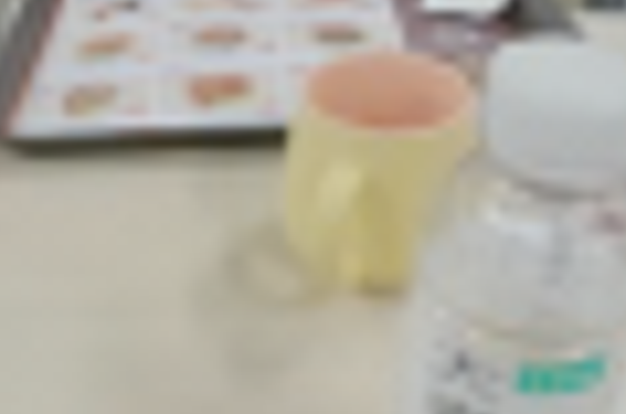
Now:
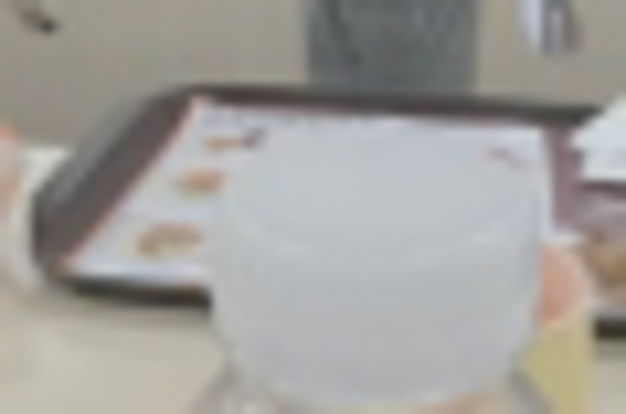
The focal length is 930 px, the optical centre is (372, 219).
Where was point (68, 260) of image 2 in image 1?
[11, 126]
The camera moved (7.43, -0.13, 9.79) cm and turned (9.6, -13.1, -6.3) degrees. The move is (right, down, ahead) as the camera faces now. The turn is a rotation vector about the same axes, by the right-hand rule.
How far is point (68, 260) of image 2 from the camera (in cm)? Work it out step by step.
Same point in image 1: (11, 126)
Lens distortion: too large to triangulate
Estimated depth ~ 50.8 cm
